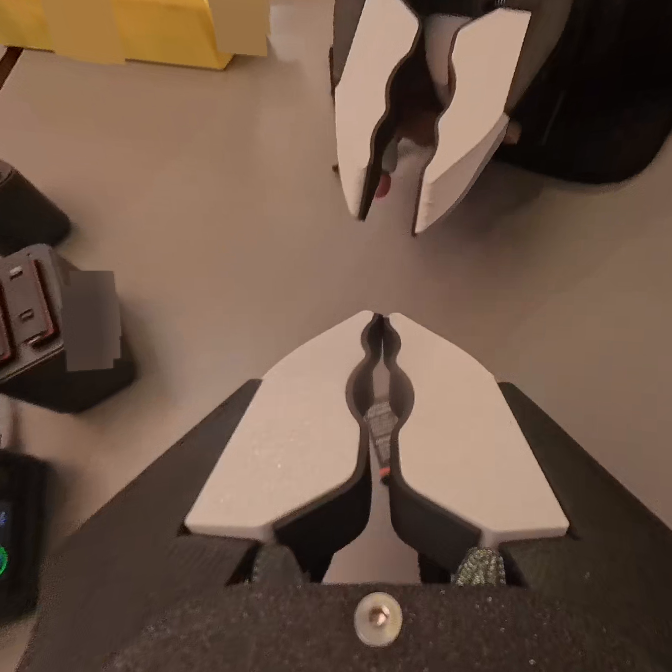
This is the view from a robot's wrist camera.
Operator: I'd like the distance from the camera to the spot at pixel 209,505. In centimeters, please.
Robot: 6.9 cm
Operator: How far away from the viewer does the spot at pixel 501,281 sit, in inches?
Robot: 8.8 in
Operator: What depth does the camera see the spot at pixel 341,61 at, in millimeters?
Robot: 171 mm
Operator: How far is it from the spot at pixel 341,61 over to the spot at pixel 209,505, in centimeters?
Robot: 17.8 cm
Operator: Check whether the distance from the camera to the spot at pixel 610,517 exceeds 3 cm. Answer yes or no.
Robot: yes
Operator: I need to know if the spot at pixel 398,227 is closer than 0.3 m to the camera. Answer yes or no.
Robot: yes
